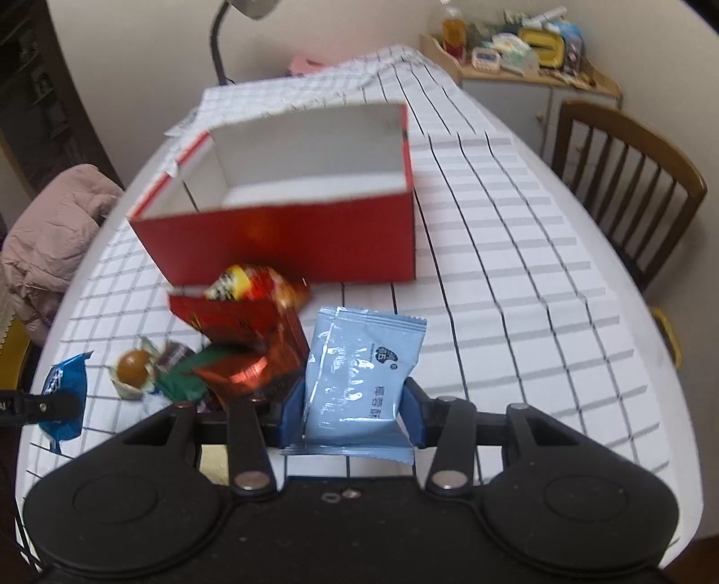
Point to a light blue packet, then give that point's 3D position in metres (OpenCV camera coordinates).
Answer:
[359,377], at (0.003, 0.028, 0.131)

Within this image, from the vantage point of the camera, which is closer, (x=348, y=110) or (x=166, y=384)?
(x=166, y=384)

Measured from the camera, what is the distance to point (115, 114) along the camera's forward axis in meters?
0.88

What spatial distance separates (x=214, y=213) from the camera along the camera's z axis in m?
0.26

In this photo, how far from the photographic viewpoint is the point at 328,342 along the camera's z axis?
0.446 ft

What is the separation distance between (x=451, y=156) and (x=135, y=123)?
3.905ft

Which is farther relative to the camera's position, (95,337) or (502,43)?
(502,43)

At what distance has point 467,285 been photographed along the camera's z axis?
313 millimetres

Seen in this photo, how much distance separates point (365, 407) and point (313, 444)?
0.087 ft

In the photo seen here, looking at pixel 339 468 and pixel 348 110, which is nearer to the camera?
pixel 339 468

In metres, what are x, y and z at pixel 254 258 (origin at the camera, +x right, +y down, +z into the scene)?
(-0.094, -0.046, 0.309)

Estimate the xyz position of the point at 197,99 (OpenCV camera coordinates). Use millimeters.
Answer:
(-553, -736, 931)

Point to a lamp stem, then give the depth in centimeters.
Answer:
[215,40], 66.7 centimeters

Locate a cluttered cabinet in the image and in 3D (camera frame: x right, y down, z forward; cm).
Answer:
[516,49], at (45.9, -72.3, 64.7)

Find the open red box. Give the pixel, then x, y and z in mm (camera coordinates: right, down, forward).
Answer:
[287, 237], at (-56, -59, 280)

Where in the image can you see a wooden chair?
(629, 179)

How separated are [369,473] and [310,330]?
0.14 meters

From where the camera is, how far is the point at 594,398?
0.731 ft

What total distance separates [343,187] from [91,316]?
0.40m

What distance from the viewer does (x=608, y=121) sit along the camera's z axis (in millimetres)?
565

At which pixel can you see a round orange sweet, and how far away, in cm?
[133,366], 27.0 cm

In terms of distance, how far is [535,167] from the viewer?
426mm

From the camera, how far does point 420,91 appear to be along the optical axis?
66.9cm
